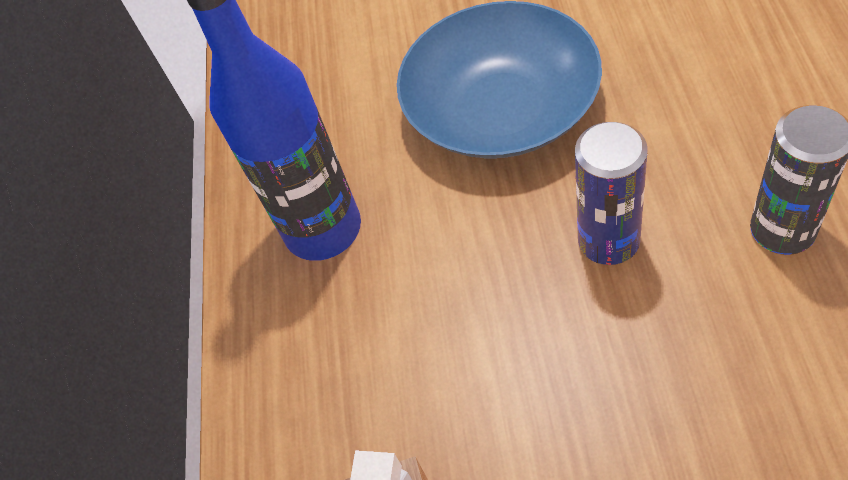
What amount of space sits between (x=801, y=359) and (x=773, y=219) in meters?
0.111

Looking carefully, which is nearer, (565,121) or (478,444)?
(478,444)

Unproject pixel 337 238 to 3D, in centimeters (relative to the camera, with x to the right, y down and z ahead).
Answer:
(-7.8, -0.1, 77.6)

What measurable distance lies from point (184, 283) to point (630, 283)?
3.264 feet

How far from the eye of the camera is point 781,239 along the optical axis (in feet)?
2.287

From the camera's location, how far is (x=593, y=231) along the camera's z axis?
700 mm

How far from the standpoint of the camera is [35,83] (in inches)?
44.38

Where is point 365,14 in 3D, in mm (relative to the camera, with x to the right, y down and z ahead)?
(-65, -250, 958)

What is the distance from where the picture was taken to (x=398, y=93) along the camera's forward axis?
0.823 meters

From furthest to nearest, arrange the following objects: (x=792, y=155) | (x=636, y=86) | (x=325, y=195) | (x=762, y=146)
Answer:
(x=636, y=86), (x=762, y=146), (x=325, y=195), (x=792, y=155)

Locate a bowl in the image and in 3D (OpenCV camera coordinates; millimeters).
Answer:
(499, 79), at (76, -161, 869)

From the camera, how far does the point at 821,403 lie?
0.648 m

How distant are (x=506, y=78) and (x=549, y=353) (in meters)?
0.303

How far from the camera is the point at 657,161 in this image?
78.9 cm

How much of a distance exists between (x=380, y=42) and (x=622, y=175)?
0.393 metres

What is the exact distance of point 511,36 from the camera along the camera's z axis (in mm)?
876

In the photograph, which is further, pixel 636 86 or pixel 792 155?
pixel 636 86

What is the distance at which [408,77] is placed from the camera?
0.846 metres
